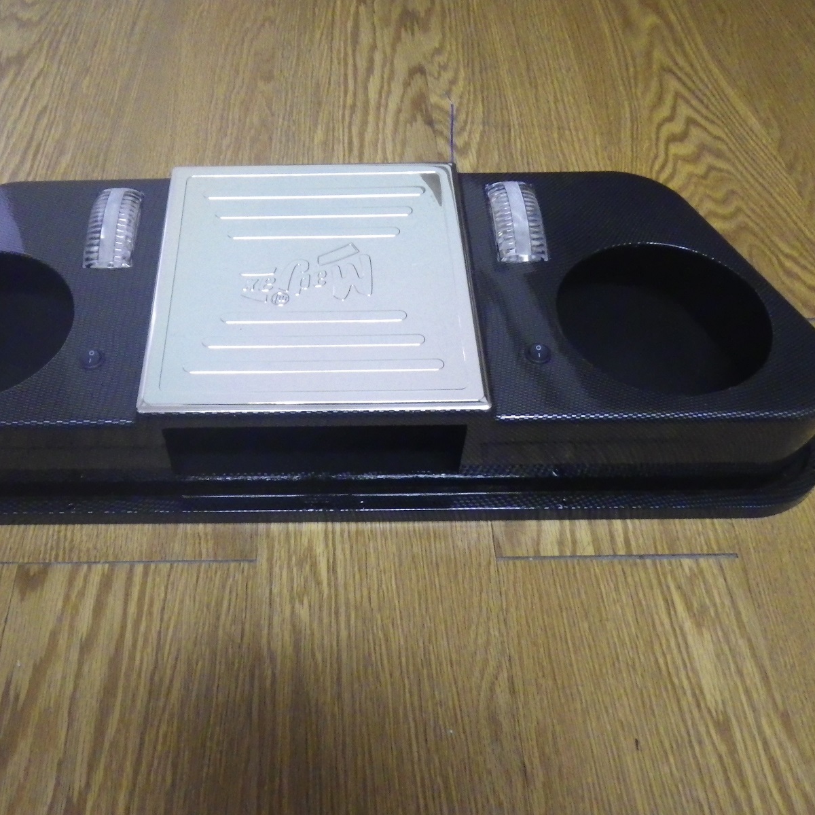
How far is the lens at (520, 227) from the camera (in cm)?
63.3
